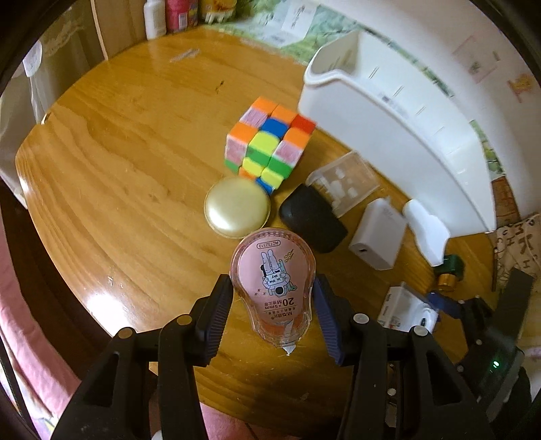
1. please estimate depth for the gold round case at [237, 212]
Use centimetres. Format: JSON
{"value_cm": 16.4}
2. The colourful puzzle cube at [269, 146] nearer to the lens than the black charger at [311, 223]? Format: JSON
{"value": true}
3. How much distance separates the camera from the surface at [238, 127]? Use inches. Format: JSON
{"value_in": 5.5}
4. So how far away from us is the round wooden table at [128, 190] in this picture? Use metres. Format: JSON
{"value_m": 0.165}
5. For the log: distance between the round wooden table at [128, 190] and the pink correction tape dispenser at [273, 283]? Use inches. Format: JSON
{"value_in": 6.4}
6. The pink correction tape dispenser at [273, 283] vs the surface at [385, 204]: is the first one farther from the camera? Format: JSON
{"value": false}
